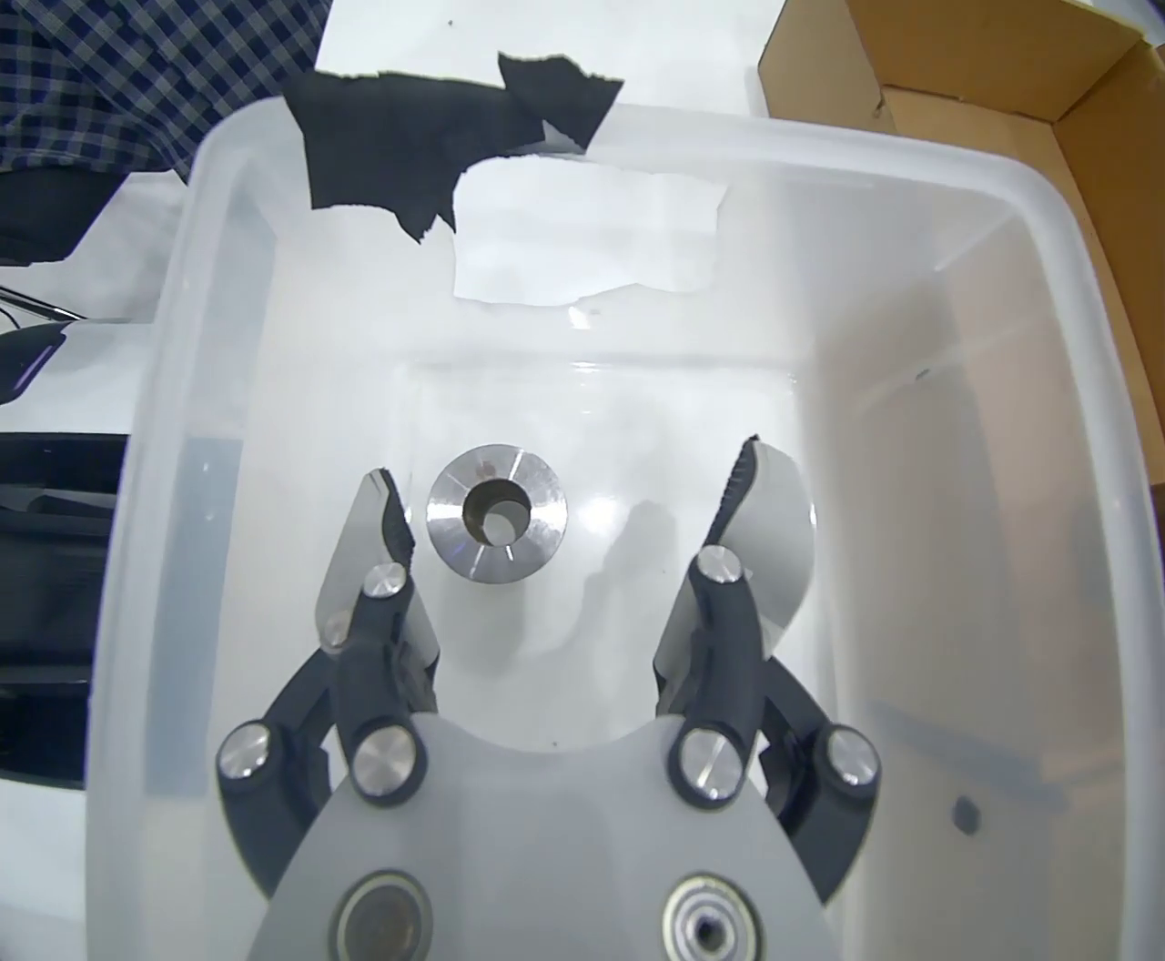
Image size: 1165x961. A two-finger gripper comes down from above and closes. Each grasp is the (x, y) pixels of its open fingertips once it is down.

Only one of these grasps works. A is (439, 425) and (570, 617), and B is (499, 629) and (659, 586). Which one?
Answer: A

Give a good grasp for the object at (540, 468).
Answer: [[416, 540], [580, 501]]

